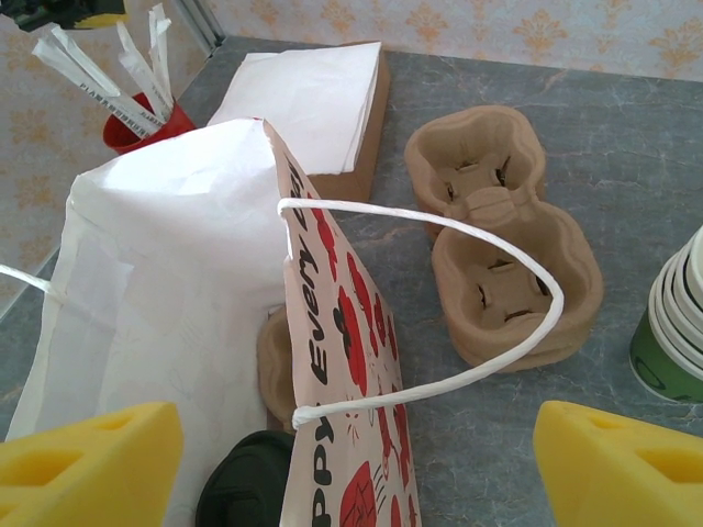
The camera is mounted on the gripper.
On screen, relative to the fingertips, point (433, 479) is lower.
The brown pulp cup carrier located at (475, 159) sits 13.7 in from the gripper's fingertips.
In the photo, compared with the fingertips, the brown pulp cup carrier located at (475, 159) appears higher.
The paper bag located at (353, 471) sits 3.8 in from the gripper's fingertips.
